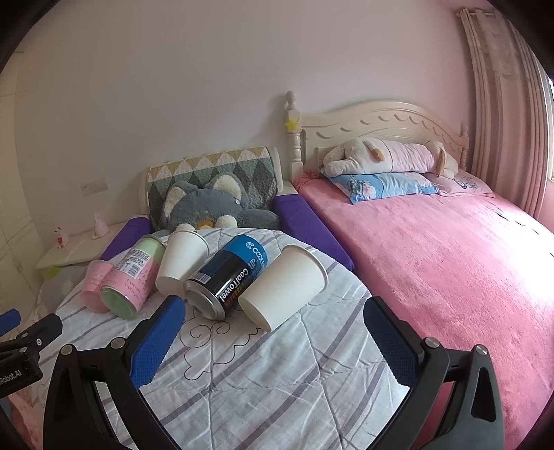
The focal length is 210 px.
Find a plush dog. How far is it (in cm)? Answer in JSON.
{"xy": [222, 205], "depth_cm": 87.9}
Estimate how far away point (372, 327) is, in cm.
9.4
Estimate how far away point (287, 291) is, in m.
0.218
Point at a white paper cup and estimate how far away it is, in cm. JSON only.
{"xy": [297, 275], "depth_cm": 22.6}
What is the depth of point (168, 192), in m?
0.902
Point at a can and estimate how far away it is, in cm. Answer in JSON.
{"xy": [216, 286], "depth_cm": 22.4}
